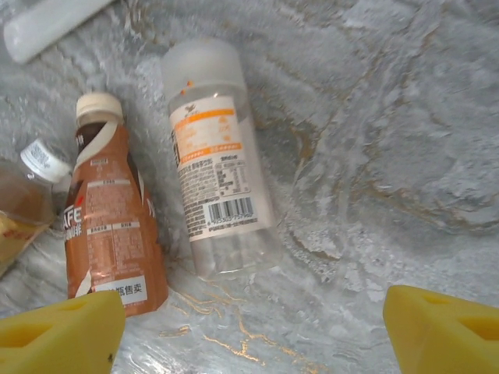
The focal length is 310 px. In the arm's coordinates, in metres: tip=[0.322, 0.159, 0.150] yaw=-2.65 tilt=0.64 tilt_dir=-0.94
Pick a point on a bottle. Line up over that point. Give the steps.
Bottle: pixel (228, 204)
Going straight down, the gripper lands at: (272, 269)
Offset right in the picture ≈ -0.022 m
Offset up in the picture ≈ 0.041 m
Picture right, in the arm's axes = (cos(yaw), sin(yaw)) = (cos(-2.65), sin(-2.65)) = (-0.882, -0.472)
Picture up, in the arm's axes = (-sin(yaw), cos(yaw)) = (0.472, -0.882)
Move = offset right × picture right + offset up × picture up = -0.022 × (-0.882, -0.472) + 0.041 × (0.472, -0.882) = (0.039, -0.026) m
Goal = tip + move = (0.322, 0.159) + (0.039, -0.026) = (0.361, 0.133) m
Length of the move = √(0.039² + (-0.026)²) = 0.047 m
Lined up already (within 0.02 m)? 0.047 ≥ 0.02, so no
